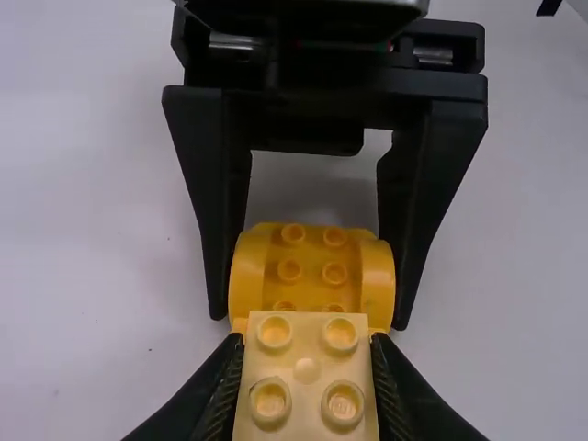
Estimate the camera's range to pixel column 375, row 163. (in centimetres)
19.8 centimetres
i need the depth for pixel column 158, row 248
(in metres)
0.157 metres
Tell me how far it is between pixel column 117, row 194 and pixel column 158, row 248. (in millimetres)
41 millimetres
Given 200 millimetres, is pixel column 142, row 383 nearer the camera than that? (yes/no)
yes
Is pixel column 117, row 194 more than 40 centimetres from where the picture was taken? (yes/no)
no
